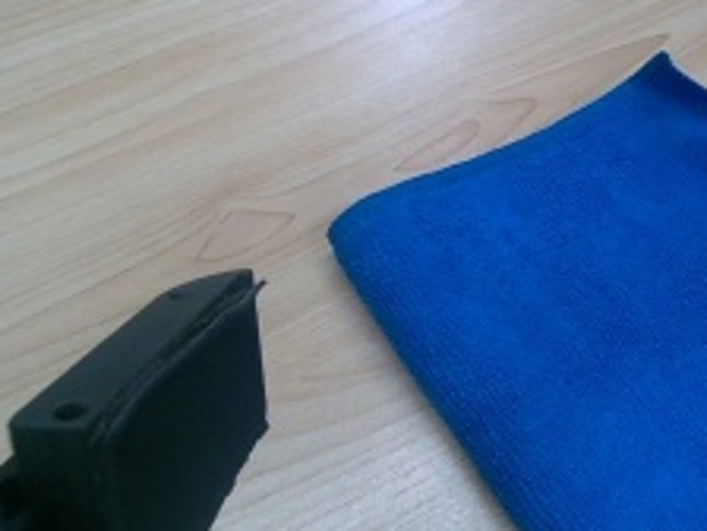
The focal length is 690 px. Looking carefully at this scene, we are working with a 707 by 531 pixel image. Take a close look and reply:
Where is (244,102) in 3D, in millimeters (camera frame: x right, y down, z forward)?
(-36, -57, 250)

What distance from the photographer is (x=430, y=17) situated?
272 mm

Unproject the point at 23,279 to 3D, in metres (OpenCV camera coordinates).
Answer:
(-0.092, 0.004, 0.215)

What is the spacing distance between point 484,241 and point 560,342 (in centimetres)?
4.0

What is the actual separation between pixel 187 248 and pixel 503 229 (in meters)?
0.10

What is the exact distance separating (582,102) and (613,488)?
14.2cm

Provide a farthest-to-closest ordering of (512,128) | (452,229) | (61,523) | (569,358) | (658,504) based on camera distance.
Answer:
1. (512,128)
2. (452,229)
3. (569,358)
4. (658,504)
5. (61,523)

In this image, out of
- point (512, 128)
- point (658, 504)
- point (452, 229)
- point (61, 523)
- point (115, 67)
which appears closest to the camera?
point (61, 523)

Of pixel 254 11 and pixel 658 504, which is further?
pixel 254 11

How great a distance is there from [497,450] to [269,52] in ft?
0.55

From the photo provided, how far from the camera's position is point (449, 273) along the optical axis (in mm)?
205

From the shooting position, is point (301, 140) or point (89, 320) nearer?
point (89, 320)

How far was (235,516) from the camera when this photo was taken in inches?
6.90

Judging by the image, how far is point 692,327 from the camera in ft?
0.63

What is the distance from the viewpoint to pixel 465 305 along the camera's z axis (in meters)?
0.20

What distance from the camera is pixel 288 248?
217 mm

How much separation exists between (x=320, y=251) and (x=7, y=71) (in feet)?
0.44

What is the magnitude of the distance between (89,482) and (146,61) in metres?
0.22

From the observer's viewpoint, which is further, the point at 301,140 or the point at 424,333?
the point at 301,140

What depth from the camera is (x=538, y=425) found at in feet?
0.59

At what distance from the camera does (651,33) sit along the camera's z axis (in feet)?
0.87

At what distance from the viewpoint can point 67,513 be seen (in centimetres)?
6.8

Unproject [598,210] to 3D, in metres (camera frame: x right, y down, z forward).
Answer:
(0.079, -0.018, 0.212)
